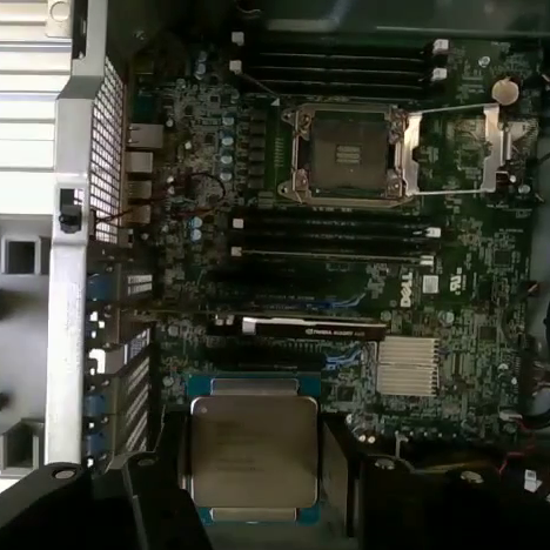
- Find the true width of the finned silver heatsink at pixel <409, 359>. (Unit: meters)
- 0.046m
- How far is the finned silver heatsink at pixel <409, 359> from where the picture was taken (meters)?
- 0.350m
